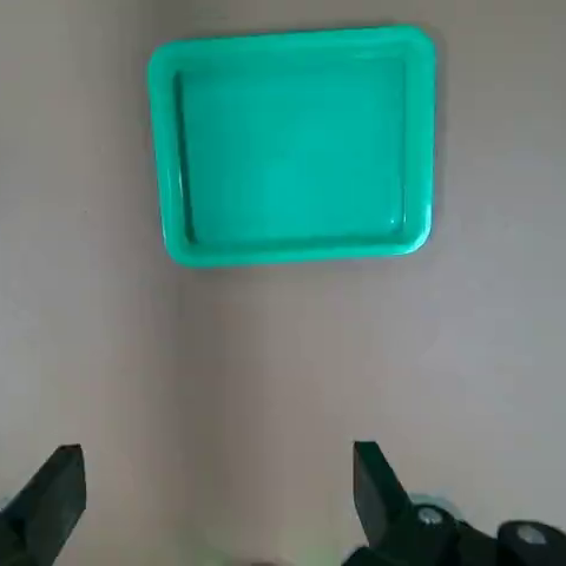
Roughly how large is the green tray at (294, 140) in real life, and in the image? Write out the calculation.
Actual size ≈ 33.8 cm
Opposite edges: (154, 156), (433, 138)
Size in pixels = √((433 - 154)² + (156 - 138)²) = 280 px
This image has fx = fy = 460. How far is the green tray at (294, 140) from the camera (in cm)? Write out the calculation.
Depth = focal length · actual size / size in pixels = 460 · 33.8 / 280 = 55.5 cm
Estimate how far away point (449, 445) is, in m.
0.659
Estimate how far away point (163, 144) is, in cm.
54.9
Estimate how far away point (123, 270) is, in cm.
60.9
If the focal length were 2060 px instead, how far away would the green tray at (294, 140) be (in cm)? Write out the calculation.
Depth = focal length · actual size / size in pixels = 2060 · 33.8 / 280 = 248.7 cm
